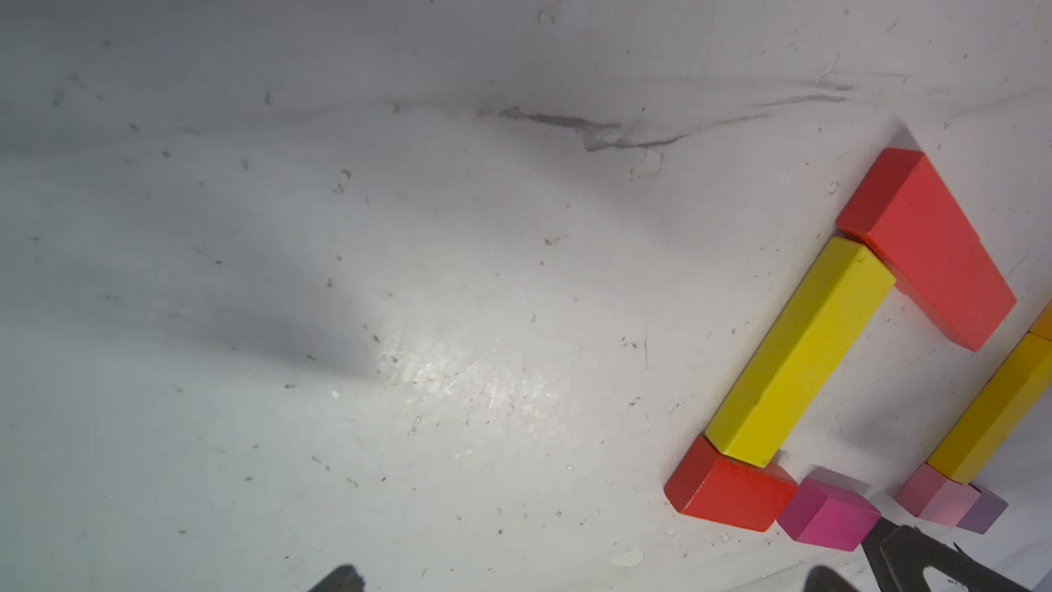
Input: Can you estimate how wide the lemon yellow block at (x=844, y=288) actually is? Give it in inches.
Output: 1.2 in.
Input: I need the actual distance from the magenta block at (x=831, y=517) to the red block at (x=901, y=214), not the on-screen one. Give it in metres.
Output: 0.149 m.
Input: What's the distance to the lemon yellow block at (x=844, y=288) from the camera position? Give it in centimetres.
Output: 16.2 cm.
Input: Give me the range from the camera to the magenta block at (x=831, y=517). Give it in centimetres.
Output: 23.0 cm.
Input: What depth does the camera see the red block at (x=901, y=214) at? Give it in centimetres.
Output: 15.6 cm.
